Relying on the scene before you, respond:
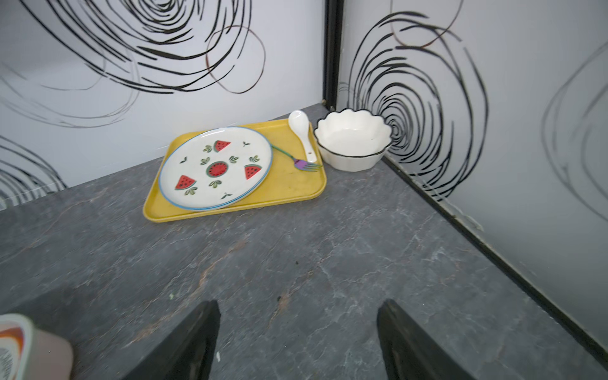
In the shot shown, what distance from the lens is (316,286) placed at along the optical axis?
267 millimetres

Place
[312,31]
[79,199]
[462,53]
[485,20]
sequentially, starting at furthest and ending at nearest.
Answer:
[312,31] → [79,199] → [462,53] → [485,20]

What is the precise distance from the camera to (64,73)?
0.351 meters

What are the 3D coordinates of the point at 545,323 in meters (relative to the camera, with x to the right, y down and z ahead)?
(0.262, 0.132, 0.225)

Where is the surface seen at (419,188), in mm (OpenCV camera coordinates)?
(230, 0, 400)

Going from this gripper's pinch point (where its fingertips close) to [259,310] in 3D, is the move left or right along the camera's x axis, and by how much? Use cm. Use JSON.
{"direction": "left", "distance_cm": 4.6}

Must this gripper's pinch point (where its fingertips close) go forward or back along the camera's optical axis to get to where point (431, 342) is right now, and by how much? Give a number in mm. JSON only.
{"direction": "back", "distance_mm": 26}

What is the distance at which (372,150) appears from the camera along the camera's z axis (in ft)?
1.311

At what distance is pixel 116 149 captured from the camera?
1.438 ft

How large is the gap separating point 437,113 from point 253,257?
34.6 centimetres

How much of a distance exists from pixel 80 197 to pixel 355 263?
0.502m

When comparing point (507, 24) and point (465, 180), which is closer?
point (507, 24)

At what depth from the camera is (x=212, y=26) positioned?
39.6 cm

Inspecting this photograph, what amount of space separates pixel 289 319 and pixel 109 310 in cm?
22.9

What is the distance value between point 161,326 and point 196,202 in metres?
0.162

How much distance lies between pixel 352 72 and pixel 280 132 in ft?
0.679

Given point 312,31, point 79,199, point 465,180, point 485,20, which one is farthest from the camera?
point 312,31

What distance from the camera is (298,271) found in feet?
0.917

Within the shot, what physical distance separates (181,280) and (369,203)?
288mm

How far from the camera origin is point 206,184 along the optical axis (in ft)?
1.234

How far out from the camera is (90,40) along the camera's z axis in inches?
13.44

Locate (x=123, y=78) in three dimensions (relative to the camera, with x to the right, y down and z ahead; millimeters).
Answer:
(-314, -186, 384)

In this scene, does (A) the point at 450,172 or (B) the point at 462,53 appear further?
(A) the point at 450,172

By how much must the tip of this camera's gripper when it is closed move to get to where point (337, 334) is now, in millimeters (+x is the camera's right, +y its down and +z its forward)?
(43, 98, 138)

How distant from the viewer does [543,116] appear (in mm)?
229

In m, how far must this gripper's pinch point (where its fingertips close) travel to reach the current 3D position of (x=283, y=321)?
0.177
